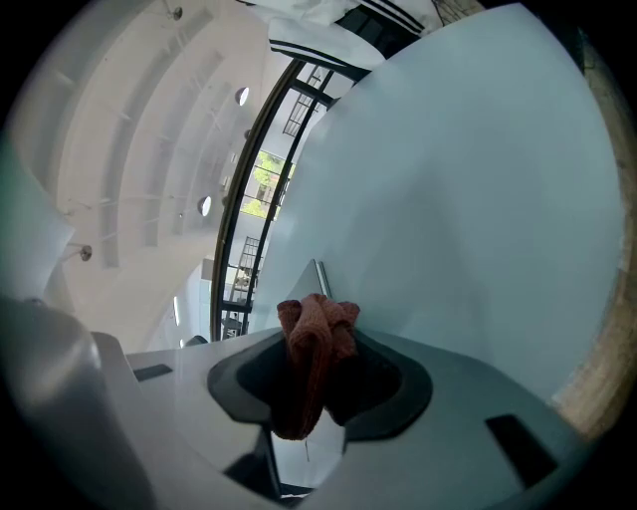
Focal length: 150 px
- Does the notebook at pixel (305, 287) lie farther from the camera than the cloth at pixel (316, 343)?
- Yes.
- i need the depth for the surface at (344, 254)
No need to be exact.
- 17 centimeters.
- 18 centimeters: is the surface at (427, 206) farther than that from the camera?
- No.
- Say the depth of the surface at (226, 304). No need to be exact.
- 87 centimeters.
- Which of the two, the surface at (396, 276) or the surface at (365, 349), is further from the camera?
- The surface at (396, 276).
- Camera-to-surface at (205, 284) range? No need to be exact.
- 453 centimeters.
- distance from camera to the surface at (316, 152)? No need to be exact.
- 40 centimeters.
